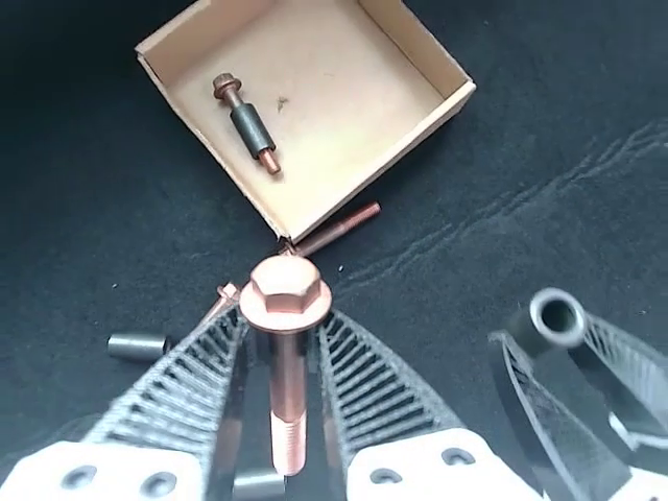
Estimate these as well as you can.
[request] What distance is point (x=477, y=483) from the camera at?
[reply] 7.3 cm
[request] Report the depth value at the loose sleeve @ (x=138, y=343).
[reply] 29.0 cm
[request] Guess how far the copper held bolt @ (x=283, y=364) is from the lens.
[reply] 12.4 cm
